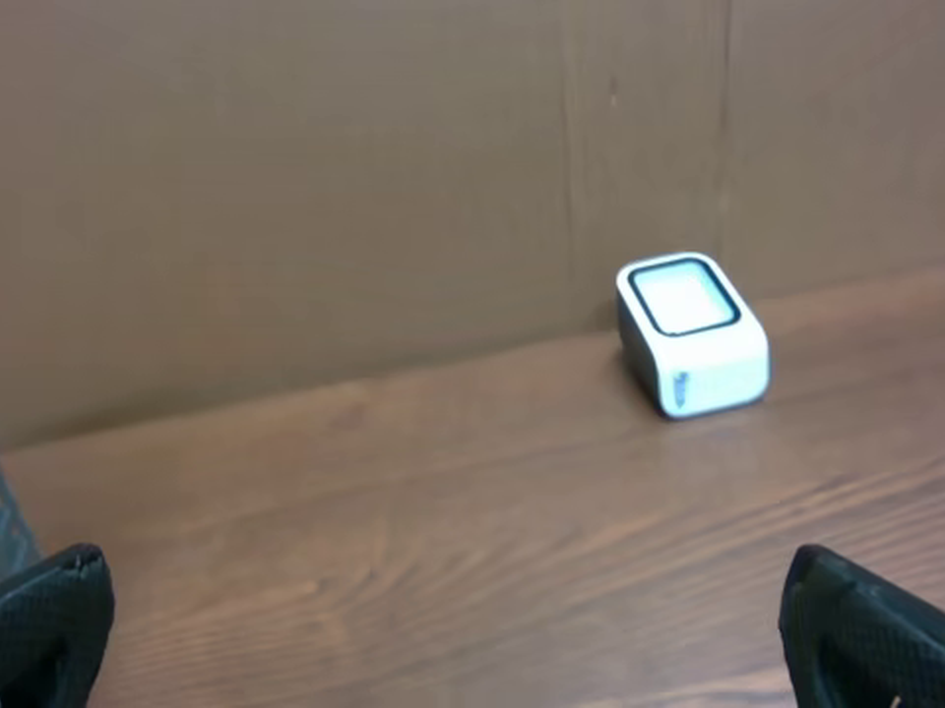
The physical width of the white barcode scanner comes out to 4 in.
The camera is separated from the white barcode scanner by 20 in.
